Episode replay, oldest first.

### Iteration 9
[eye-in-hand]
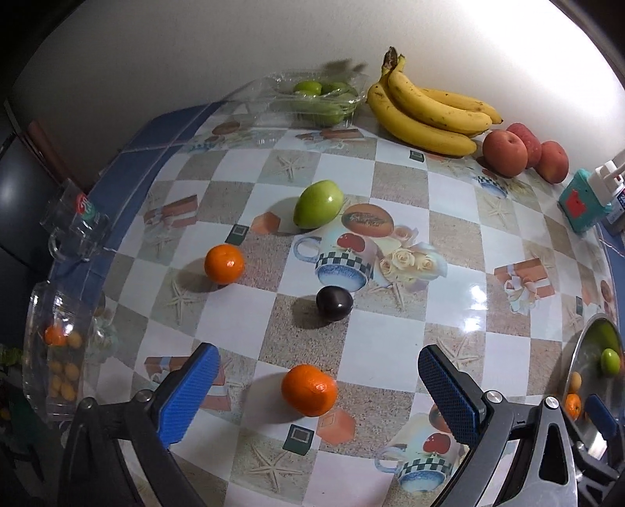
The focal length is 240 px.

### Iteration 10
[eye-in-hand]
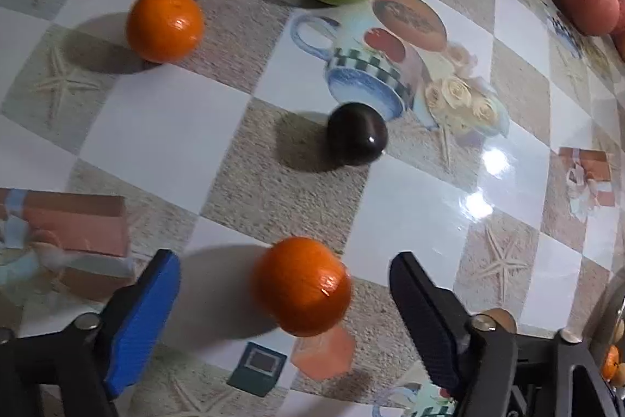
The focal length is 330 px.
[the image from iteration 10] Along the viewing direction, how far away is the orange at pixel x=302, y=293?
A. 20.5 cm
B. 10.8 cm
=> B
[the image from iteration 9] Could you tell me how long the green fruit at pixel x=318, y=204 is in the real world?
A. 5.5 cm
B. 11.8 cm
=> A
